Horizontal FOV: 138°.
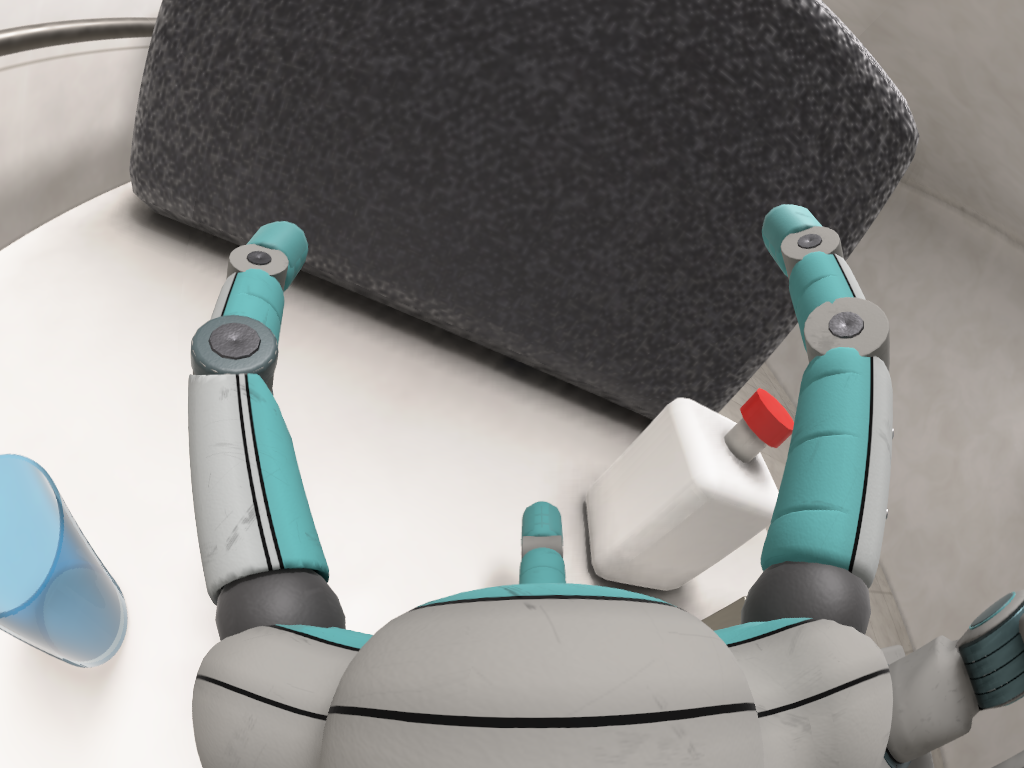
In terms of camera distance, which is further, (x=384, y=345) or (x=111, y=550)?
(x=384, y=345)

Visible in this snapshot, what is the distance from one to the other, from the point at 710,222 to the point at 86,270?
0.571m

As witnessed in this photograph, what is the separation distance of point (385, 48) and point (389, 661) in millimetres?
357

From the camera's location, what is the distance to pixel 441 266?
35.5cm

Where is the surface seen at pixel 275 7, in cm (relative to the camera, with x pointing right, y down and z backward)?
(-18.9, -30.1, -20.7)

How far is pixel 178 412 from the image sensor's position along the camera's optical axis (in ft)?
0.740

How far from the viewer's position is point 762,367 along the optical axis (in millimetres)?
4893

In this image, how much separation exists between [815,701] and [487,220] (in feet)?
1.139

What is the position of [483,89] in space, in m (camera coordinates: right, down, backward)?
(-0.021, -0.218, -0.263)

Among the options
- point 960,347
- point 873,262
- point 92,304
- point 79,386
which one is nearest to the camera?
point 79,386

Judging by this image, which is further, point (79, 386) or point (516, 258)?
point (516, 258)

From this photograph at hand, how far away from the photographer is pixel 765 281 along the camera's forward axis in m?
0.345

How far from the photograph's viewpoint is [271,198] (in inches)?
12.31

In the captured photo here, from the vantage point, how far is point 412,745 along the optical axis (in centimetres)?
2.1

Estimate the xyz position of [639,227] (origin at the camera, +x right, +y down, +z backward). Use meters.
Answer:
(0.105, -0.129, -0.326)

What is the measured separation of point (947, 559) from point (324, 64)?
451.5 cm

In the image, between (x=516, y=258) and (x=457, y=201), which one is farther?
(x=516, y=258)

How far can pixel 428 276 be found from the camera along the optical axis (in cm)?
36.1

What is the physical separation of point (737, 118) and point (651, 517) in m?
0.310

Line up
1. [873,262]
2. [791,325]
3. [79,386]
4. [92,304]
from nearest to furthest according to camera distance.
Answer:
[79,386]
[92,304]
[791,325]
[873,262]

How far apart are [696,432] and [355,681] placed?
26.2cm

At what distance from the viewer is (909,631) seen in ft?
6.666

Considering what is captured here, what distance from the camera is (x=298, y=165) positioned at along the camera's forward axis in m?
0.296
